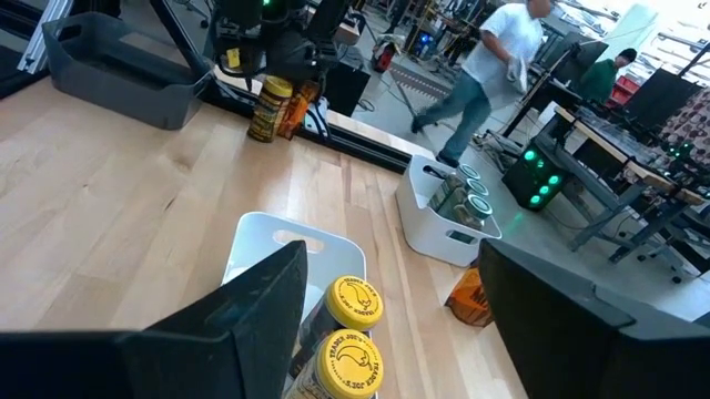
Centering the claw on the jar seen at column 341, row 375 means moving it 1.9 centimetres to the left and 14.1 centimetres down.
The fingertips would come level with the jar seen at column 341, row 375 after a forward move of 8.7 centimetres.
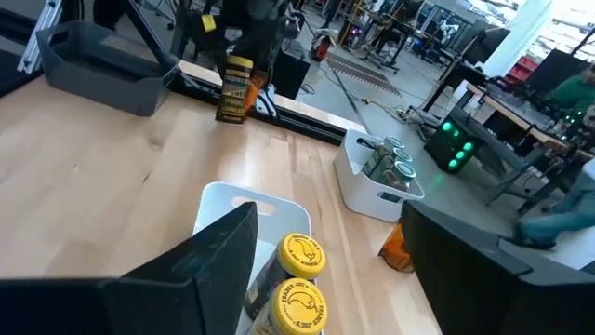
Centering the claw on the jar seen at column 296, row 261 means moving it 1.1 centimetres to the left and 12.8 centimetres down.
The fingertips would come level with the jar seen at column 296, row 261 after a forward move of 13.8 centimetres.
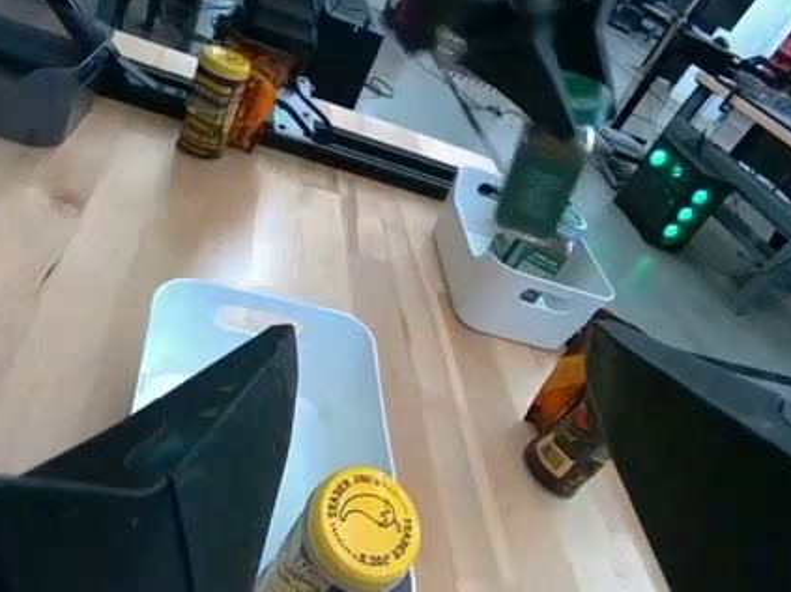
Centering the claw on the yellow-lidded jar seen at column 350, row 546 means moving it 2.1 centimetres to the left and 13.8 centimetres down.
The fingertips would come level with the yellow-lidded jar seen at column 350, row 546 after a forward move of 8.8 centimetres.
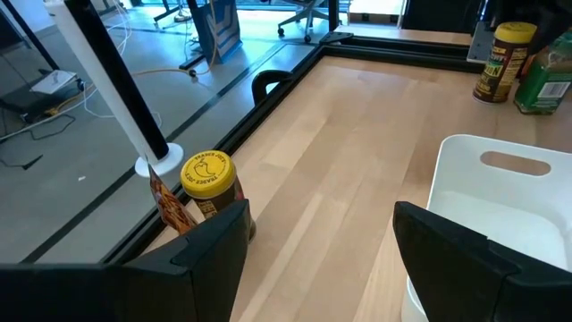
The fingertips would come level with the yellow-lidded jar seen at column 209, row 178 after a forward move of 13.8 centimetres.
